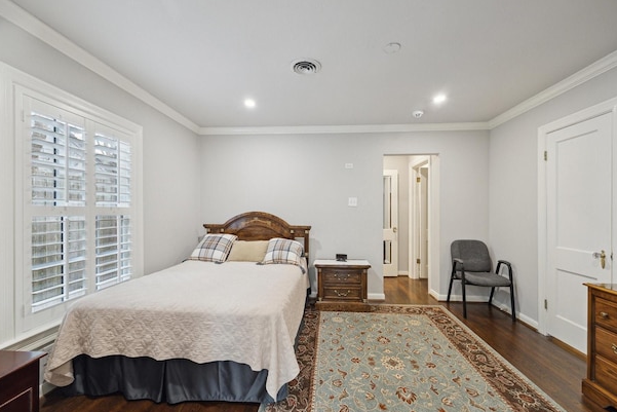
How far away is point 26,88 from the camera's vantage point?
5.78ft

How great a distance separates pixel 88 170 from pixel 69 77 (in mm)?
720

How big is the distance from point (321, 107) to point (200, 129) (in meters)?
2.01

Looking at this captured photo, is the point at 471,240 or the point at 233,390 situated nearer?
the point at 233,390

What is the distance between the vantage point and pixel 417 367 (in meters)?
2.19

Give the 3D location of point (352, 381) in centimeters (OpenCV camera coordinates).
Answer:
(33, 134, 201)

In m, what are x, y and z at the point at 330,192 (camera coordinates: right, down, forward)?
(0.32, -0.20, 4.01)

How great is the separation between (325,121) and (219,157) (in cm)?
173

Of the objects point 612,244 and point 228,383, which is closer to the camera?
point 228,383

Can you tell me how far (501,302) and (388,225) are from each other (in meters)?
2.36

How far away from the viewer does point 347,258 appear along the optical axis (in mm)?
3920

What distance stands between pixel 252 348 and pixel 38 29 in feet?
8.59

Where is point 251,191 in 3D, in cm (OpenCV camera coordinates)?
(-89, -22, 408)

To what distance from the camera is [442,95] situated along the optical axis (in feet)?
9.60

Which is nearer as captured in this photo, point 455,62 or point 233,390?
point 233,390

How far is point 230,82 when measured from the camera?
2638 millimetres

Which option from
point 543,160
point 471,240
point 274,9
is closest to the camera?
point 274,9

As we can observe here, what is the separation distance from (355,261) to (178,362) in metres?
2.52

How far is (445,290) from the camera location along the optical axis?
3883 millimetres

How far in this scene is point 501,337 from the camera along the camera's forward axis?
108 inches

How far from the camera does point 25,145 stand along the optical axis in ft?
5.72

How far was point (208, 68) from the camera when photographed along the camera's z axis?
238 cm

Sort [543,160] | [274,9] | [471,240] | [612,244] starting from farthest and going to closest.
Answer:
[471,240]
[543,160]
[612,244]
[274,9]
